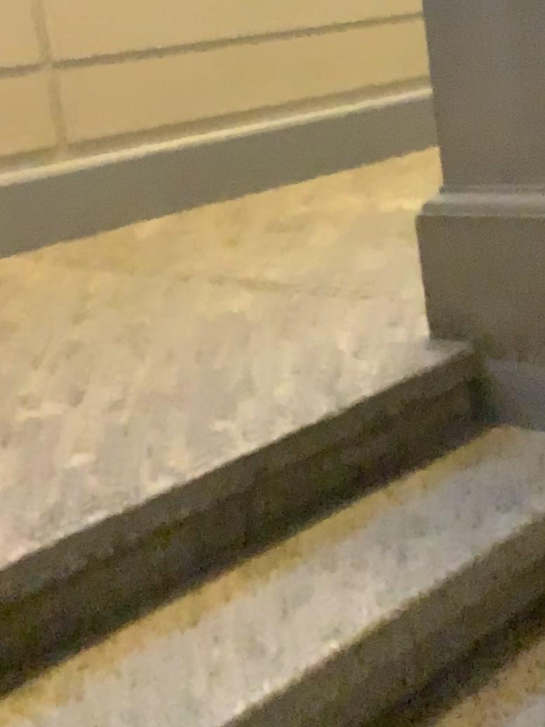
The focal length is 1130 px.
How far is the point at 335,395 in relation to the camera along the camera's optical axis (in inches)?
78.4

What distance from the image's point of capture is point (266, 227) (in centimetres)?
374

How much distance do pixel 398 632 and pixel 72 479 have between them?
0.55 meters

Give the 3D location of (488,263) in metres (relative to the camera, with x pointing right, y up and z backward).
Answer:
(0.40, 0.18, -2.06)

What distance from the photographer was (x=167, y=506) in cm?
172

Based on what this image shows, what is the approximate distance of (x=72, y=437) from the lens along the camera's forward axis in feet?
6.48

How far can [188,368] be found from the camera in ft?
7.51

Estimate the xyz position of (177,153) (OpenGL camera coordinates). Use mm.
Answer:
(-378, 835, -4460)

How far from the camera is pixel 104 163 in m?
4.25

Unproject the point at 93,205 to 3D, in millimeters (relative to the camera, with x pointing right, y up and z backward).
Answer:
(-667, 587, -4208)

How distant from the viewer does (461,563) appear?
65.5 inches

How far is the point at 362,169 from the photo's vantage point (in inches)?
188

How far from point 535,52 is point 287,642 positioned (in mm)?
1059

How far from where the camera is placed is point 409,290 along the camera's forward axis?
2652mm
